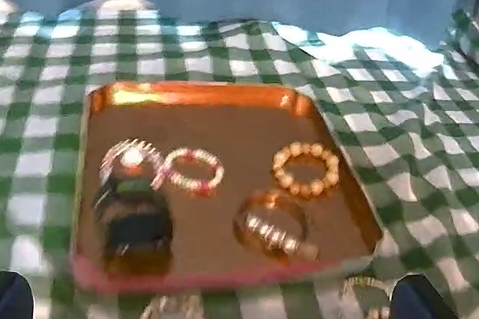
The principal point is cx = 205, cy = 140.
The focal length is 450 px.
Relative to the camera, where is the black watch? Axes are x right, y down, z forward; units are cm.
[-5.8, 6.3, 34.6]
